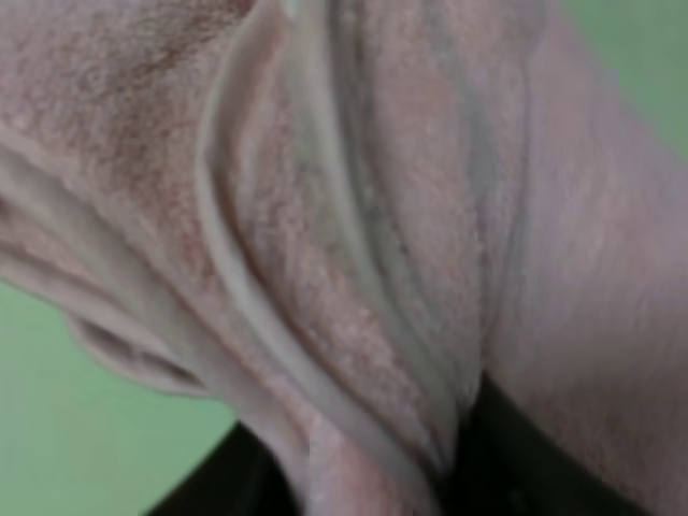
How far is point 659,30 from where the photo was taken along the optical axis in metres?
0.23

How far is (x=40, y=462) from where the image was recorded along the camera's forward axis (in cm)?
21.4

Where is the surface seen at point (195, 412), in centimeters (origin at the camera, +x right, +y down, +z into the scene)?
(-4.9, 5.2, 21.6)

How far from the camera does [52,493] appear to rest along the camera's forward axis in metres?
0.21

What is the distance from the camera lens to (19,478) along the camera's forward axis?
213mm

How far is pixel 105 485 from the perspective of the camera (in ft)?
0.70

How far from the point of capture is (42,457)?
213mm

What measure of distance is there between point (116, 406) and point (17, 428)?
3.2cm

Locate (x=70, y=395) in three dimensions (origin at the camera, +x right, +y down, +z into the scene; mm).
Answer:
(-88, 45, 214)

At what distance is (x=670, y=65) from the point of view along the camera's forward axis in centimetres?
22.5

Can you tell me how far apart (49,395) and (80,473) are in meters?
0.03

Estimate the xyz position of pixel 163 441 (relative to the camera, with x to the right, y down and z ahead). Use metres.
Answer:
(-0.059, 0.061, 0.216)

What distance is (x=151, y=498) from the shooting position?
215 mm

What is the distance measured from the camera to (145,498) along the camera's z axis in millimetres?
214
